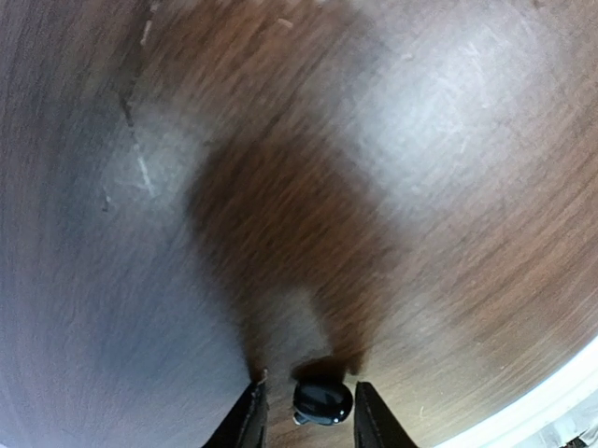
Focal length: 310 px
[request] does the black bud at (323,401) exceed 200 millimetres in distance from the camera
[reply] nope
[request] Need the farther of point (286,177) and point (490,345) from the camera.
[reply] point (490,345)
[request] I need to know: is point (403,296) nearer the camera than point (288,119) is?
[reply] nope
[request] What's the camera depth reading for point (449,319)?
[reply] 83 millimetres
[request] Say which is more distant from the camera: point (347,381) or point (257,316).
[reply] point (347,381)
